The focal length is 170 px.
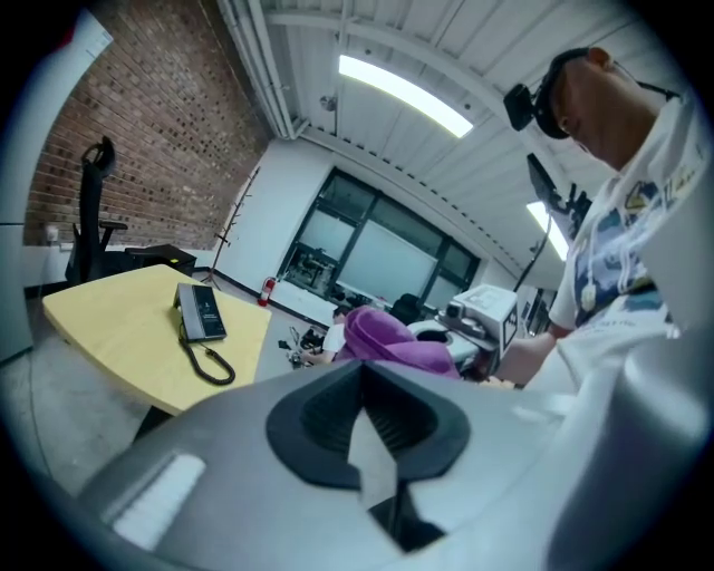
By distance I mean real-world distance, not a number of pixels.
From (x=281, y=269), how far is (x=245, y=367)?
2432 millimetres

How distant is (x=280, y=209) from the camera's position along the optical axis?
7.473ft

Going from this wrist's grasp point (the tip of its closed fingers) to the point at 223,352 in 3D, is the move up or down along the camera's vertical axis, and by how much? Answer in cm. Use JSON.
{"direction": "down", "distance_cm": 12.4}

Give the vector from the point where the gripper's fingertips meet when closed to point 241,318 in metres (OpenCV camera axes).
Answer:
(-0.423, 0.078, 0.418)

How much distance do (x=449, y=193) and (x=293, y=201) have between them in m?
2.342

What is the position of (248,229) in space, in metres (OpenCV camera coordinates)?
(-1.658, -0.799, 2.238)

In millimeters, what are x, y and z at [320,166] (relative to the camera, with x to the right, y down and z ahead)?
(-569, -1773, 2273)

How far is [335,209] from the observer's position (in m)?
2.622

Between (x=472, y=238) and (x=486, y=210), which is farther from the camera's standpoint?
(x=472, y=238)

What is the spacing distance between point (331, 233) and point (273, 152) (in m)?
1.654

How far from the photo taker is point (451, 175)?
184.3 cm

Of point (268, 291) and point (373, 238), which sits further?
point (373, 238)

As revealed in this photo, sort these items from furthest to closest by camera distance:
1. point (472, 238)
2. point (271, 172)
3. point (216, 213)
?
point (472, 238)
point (271, 172)
point (216, 213)

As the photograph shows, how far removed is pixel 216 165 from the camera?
139.8 cm

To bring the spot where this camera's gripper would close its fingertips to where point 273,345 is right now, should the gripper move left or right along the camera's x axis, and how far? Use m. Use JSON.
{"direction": "left", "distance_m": 0.879}

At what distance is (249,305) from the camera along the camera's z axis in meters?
0.652

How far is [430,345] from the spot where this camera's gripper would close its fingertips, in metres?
0.066

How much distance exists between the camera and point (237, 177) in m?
1.854

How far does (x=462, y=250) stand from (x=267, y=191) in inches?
143.16

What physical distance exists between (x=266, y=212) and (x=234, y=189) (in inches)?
23.25

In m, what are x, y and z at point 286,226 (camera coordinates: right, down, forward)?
(-1.063, -0.816, 2.333)

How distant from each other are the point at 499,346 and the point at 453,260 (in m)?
3.390

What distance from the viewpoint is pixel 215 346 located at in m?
0.338

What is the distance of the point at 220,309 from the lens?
49.3 centimetres

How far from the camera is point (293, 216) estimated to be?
232.8 cm

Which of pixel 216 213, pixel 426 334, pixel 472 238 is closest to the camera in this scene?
pixel 426 334
